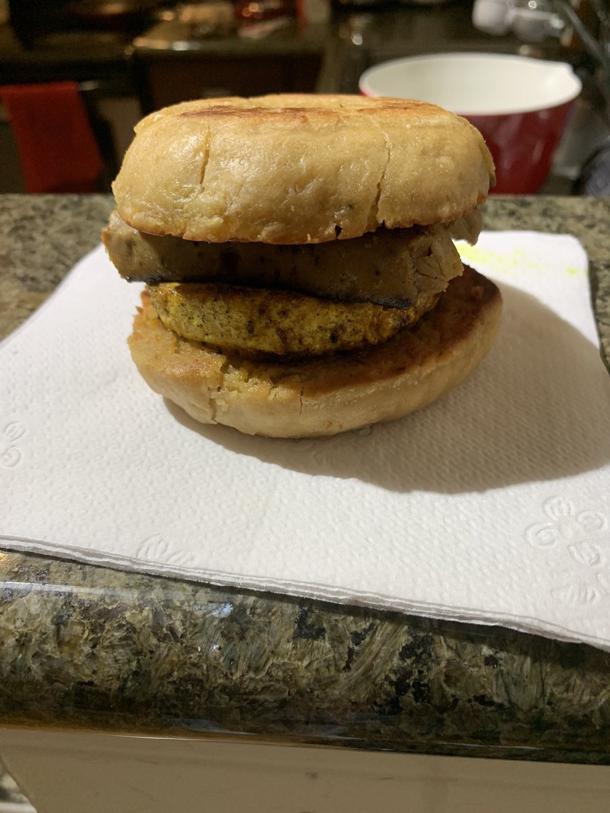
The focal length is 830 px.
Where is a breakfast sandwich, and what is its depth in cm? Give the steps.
Position in the image: (304, 257)
Edge pixels: (106, 244), (496, 289)
Apparent span = √((496 − 106)² + (289 − 244)²) = 393 px
Actual span ≈ 9.7 cm
Distance from the camera = focal length × actual span / apparent span = 830 × 9.7 / 393 = 20.5 cm
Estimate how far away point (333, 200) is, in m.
0.185
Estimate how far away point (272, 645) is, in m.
0.178
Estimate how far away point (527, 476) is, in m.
0.205
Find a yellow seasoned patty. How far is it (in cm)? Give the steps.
Position in the image: (277, 318)
Edge pixels: (158, 311), (428, 309)
Apparent span = √((428 − 158)² + (311 − 309)²) = 270 px
Actual span ≈ 6.9 cm
Distance from the camera = focal length × actual span / apparent span = 830 × 6.9 / 270 = 21.2 cm
